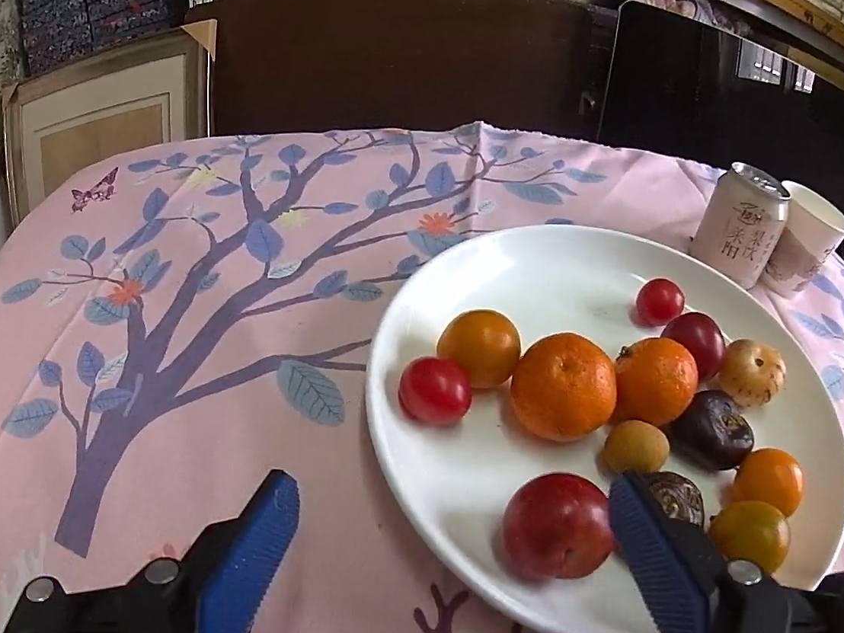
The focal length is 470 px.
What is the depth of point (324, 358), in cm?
23.7
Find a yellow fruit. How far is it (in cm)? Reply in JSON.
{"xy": [634, 446], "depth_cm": 18.5}
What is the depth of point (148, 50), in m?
0.692
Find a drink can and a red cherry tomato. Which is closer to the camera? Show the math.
Drink can: pixel (740, 230), depth ≈ 29.1 cm
Red cherry tomato: pixel (436, 391), depth ≈ 19.0 cm
Compare the depths: 19.0 < 29.1
Answer: red cherry tomato
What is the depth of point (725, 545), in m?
0.150
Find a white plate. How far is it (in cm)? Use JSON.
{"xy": [554, 278], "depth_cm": 28.1}
